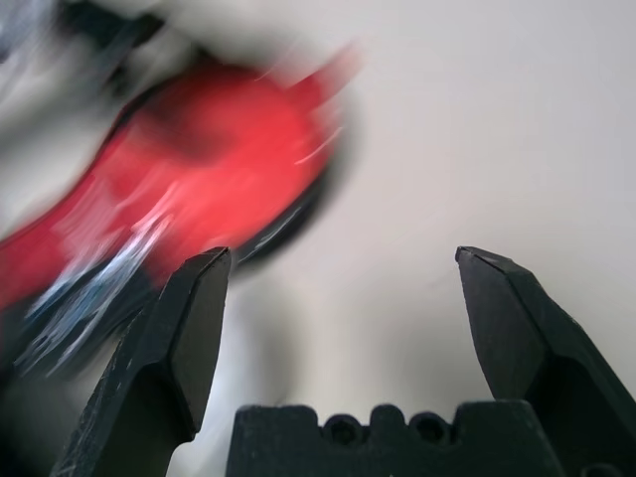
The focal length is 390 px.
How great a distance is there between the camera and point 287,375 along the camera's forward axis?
0.843 feet

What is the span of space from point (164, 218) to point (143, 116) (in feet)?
0.307

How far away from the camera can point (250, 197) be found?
28.4cm

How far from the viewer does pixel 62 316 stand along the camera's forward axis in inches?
10.75

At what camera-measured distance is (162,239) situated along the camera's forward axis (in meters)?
0.282

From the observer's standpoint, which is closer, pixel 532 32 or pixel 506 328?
pixel 506 328

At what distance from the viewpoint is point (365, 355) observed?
255mm

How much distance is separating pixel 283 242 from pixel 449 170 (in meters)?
0.132

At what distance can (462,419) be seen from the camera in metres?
0.061

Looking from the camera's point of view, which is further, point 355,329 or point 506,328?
point 355,329

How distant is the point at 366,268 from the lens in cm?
27.2

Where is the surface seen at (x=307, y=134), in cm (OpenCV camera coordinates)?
(-0.4, -7.9, 29.6)

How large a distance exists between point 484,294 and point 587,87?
0.908ft

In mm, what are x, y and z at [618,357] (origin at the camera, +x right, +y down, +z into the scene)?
(185, 72, 234)

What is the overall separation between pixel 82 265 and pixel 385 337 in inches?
8.67

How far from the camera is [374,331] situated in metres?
0.258

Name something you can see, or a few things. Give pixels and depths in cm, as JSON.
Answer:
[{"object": "case", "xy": [190, 169], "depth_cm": 29.5}]
